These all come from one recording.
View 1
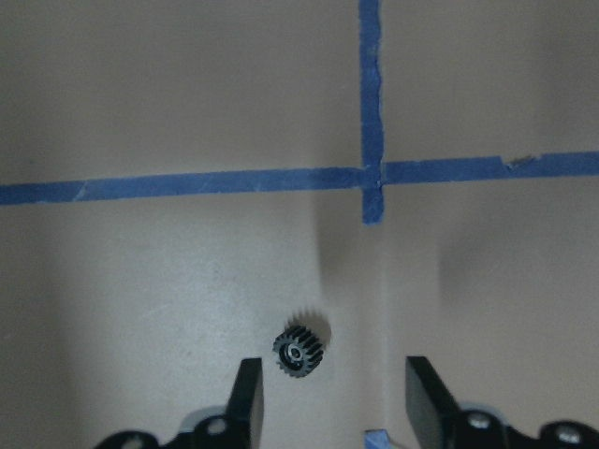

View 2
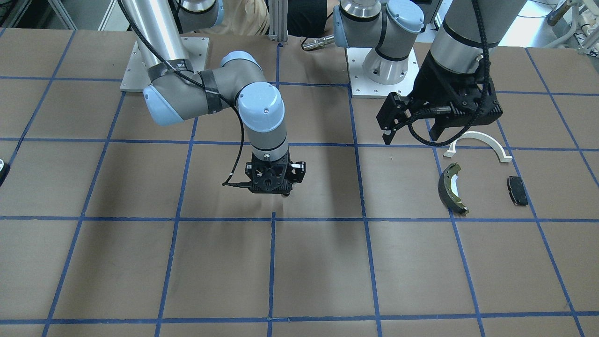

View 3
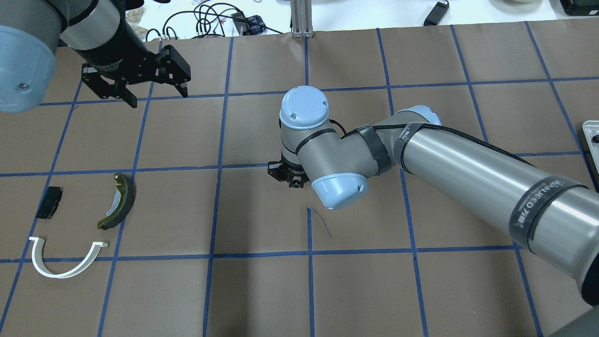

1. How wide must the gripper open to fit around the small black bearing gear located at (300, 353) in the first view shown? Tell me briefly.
Roughly 2.2 cm.
